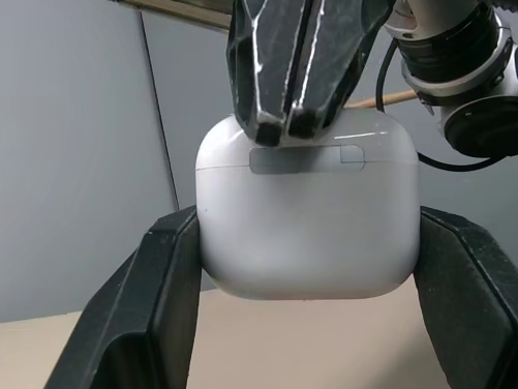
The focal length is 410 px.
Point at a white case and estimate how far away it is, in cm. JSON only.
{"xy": [306, 208], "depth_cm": 8.5}
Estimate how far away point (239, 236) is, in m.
0.086
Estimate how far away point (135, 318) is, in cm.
6.1
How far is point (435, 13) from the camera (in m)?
0.221
